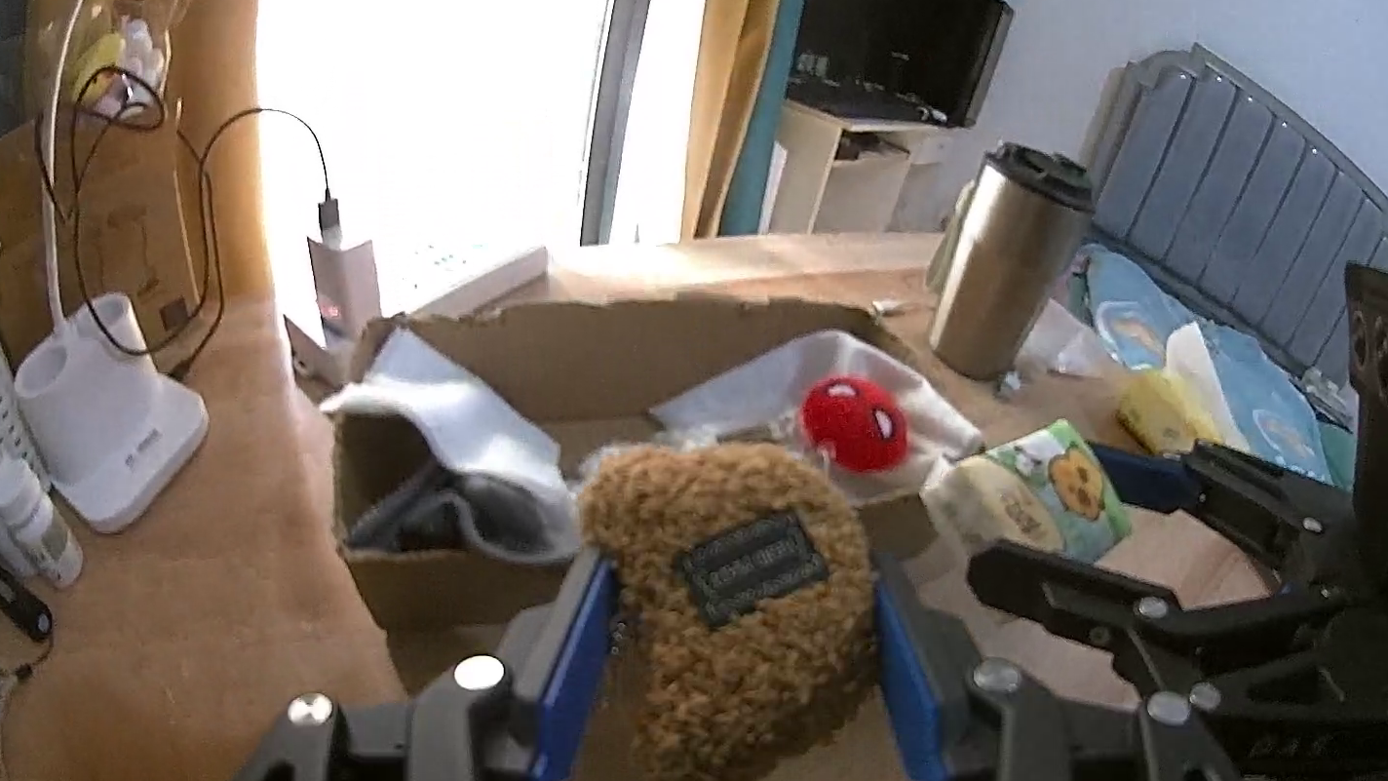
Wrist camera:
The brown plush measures 0.043 m across.
